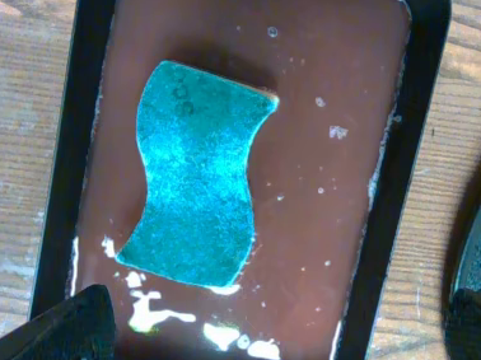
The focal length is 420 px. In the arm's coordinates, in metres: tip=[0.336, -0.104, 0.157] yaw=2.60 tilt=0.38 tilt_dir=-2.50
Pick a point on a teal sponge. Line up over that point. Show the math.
Teal sponge: pixel (195, 176)
Going straight down, the gripper lands at: (242, 199)
Offset right in the picture ≈ -0.025 m
Offset up in the picture ≈ 0.013 m
Picture right, in the arm's axes = (cos(yaw), sin(yaw)) = (cos(2.60), sin(2.60)) = (-0.857, 0.516)
Picture up, in the arm's axes = (-sin(yaw), cos(yaw)) = (-0.516, -0.857)
Move = offset right · picture right + offset up · picture up = -0.025 · (-0.857, 0.516) + 0.013 · (-0.516, -0.857) = (0.015, -0.024) m
Goal = tip + move = (0.336, -0.104) + (0.015, -0.024) = (0.351, -0.128) m
Distance to move = √(0.015² + (-0.024)²) = 0.028 m
Lined up before the move (within 0.02 m)? 0.028 ≥ 0.02, so no
